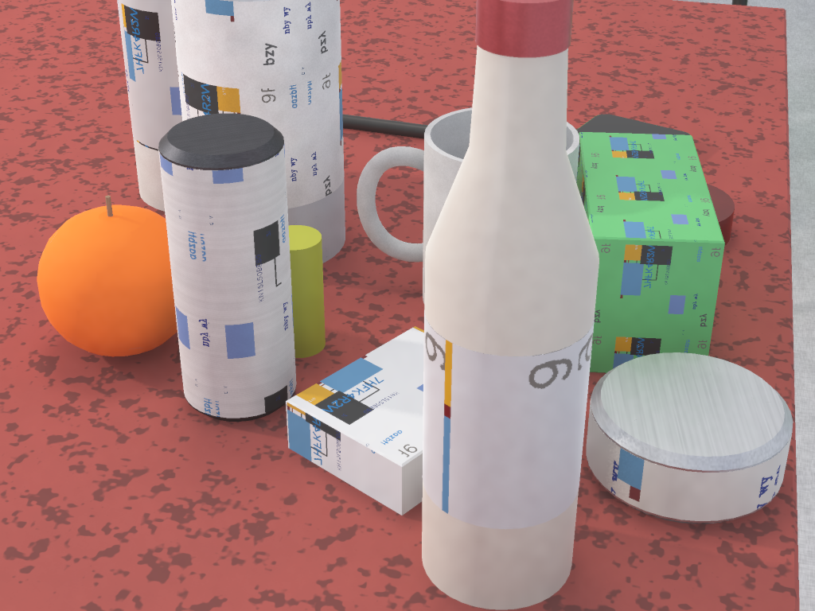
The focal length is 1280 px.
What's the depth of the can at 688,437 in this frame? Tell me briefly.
It's roughly 523 mm from the lens.
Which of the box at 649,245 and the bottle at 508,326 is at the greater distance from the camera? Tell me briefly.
The box sits farther back.
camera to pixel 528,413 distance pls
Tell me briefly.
The camera is 441 mm from pixel 528,413.
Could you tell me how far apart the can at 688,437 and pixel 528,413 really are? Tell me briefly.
111 mm or so.
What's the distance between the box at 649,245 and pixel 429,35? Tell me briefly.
~518 mm
